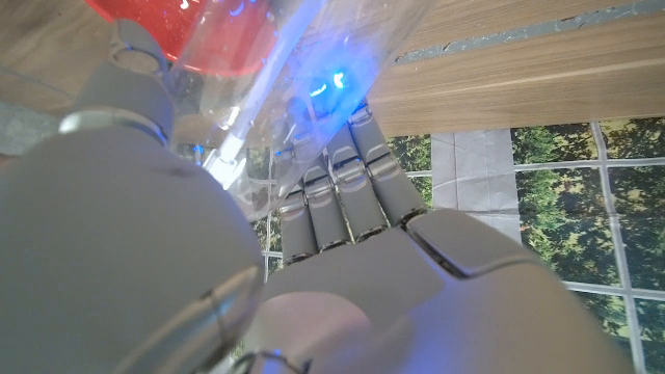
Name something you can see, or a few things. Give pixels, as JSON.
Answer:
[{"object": "transparent bottle", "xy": [301, 72]}]

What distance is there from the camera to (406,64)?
0.329 metres

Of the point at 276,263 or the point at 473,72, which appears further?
the point at 276,263

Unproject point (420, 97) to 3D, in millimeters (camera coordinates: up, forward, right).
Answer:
(152, 403, 162)

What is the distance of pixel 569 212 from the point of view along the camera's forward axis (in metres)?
0.421

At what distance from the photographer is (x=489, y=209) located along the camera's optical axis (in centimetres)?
47.2

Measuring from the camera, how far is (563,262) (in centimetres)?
41.1

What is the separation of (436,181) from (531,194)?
167 mm

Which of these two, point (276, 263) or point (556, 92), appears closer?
point (556, 92)

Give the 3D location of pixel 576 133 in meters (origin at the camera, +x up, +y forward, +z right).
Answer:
(0.103, 0.443, 0.474)

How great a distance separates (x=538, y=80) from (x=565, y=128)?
0.195 meters

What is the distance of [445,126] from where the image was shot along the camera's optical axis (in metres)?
0.500

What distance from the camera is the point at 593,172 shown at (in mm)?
420

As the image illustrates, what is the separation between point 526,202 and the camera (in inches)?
17.71

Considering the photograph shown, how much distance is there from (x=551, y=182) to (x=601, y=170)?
0.072 m

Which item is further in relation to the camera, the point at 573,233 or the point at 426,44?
the point at 573,233

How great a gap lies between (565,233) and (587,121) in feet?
0.649

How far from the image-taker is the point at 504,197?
1.526 ft
